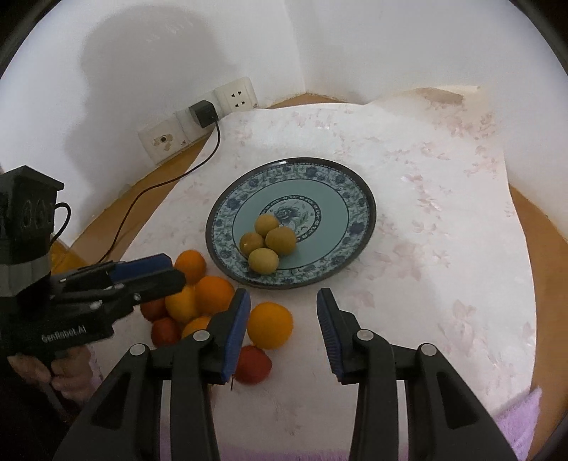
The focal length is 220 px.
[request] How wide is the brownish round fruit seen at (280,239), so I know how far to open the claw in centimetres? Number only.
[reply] 2.7
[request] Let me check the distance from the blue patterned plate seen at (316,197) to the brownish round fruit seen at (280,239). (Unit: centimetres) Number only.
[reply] 7.9
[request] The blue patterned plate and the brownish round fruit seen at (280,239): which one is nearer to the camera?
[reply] brownish round fruit
